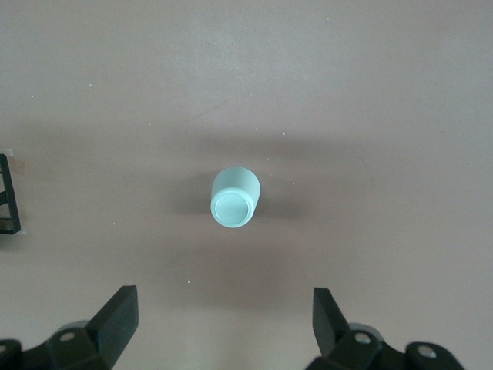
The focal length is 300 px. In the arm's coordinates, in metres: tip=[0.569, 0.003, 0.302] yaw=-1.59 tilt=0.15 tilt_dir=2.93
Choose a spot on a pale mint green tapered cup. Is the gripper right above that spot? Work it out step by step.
Pale mint green tapered cup: at (235, 194)
Spot straight below the gripper: (243, 184)
Offset right in the image ≈ -0.010 m
Offset up in the image ≈ -0.008 m
Image right, in the arm's axes = (cos(yaw), sin(yaw)) = (cos(-1.59), sin(-1.59)) = (-0.019, -1.000)
Image up, in the arm's axes = (-sin(yaw), cos(yaw)) = (1.000, -0.019)
Move = offset right · image right + offset up · image up = -0.010 · (-0.019, -1.000) + (-0.008) · (1.000, -0.019) = (-0.008, 0.010) m
New position = tip + move = (0.569, 0.003) + (-0.008, 0.010) = (0.561, 0.013) m
Distance to move = √((-0.008)² + 0.010²) = 0.013 m
Lined up (within 0.02 m)? 0.013 < 0.02, so yes
